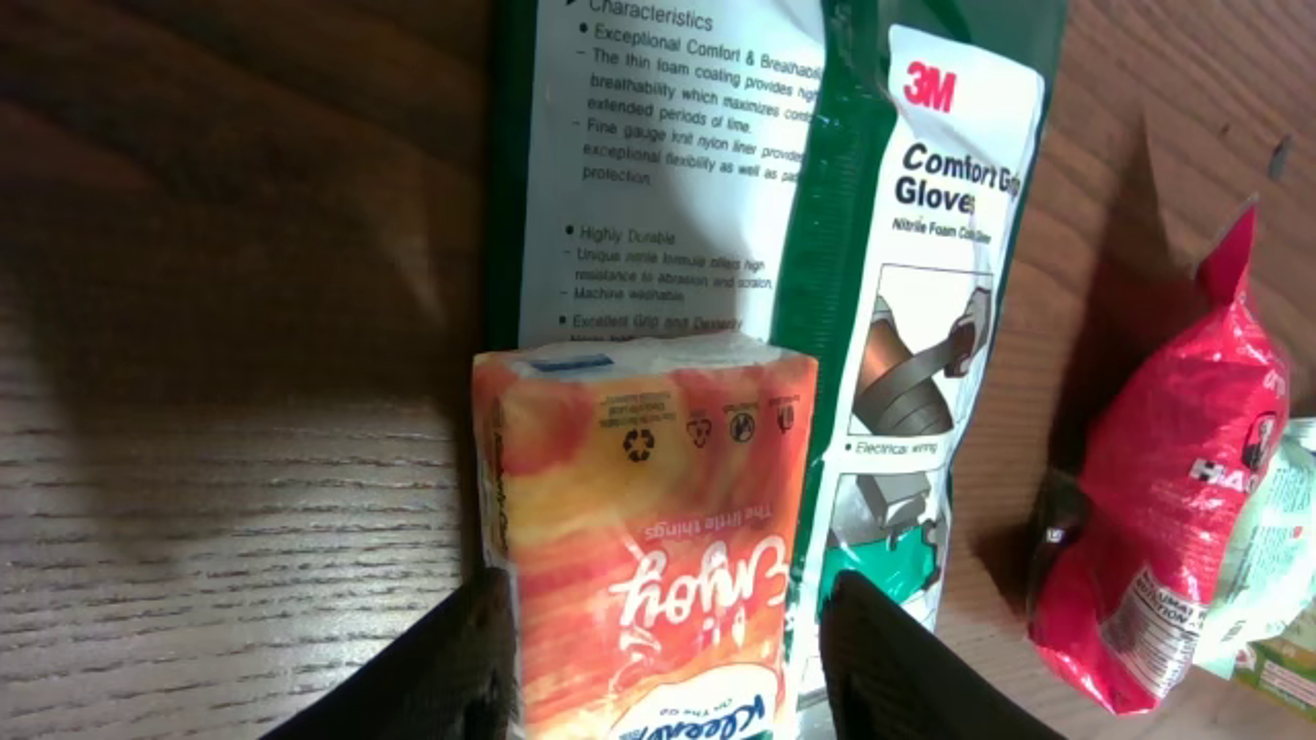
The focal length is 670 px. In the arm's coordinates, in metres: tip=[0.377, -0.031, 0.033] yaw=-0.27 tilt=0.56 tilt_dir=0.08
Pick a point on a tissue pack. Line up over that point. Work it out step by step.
Tissue pack: pixel (642, 556)
Going straight down, the gripper lands at: (656, 607)
Offset right in the image ≈ -0.001 m
Offset up in the image ≈ 0.009 m
Image right, in the arm's axes = (cos(yaw), sin(yaw)) = (cos(-0.27), sin(-0.27)) = (0.964, -0.267)
Image up, in the arm's axes = (-sin(yaw), cos(yaw)) = (0.267, 0.964)
Move = offset right × image right + offset up × image up = -0.001 × (0.964, -0.267) + 0.009 × (0.267, 0.964) = (0.001, 0.009) m
New position = tip + move = (0.377, -0.031) + (0.001, 0.009) = (0.378, -0.022) m
Distance to move = √(0.001² + 0.009²) = 0.009 m
Lined up before the move (within 0.02 m)? 0.009 < 0.02, so yes
